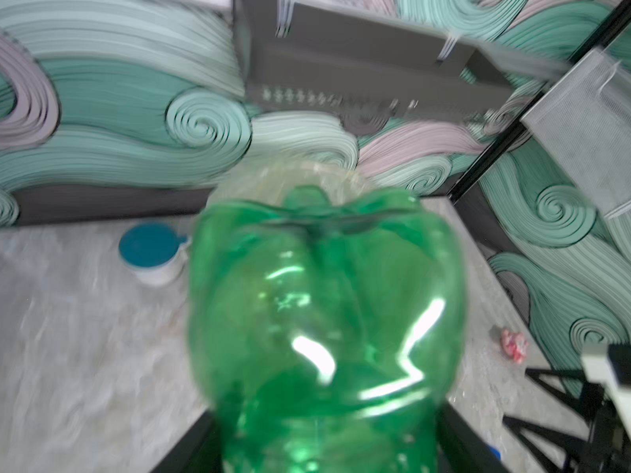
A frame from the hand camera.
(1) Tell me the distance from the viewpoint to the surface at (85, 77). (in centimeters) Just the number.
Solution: 37.1
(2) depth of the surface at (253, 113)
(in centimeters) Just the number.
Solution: 48.3
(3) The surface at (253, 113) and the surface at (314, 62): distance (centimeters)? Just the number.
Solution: 23.8
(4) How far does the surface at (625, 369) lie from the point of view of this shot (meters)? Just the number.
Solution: 0.240
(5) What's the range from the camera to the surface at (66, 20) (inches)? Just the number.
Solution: 12.7
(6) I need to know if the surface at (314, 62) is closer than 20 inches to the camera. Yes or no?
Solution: yes
